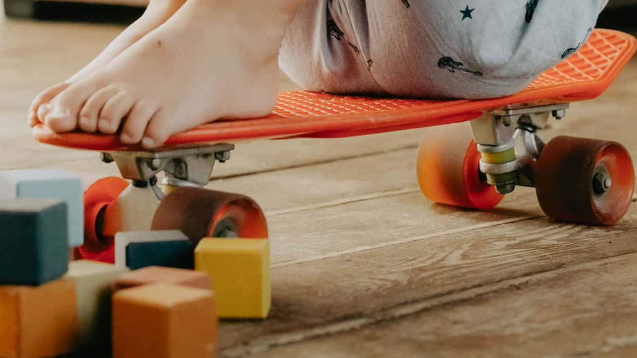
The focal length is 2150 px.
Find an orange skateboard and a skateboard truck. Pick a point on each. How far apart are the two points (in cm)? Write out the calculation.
Orange skateboard: pixel (441, 154), depth ≈ 163.1 cm
Skateboard truck: pixel (170, 165), depth ≈ 141.4 cm
Gap in the image plane ≈ 20.1 cm
Depth gap = 163.1 - 141.4 = 21.7 cm
Total distance = sqrt(gap in the image plane^2 + depth gap^2) = sqrt(20.1^2 + 21.7^2) = 29.6 cm
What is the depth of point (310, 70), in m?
1.605
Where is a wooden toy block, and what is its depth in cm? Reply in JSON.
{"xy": [164, 330], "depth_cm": 119.8}
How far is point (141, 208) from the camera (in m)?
1.416
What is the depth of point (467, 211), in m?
1.631
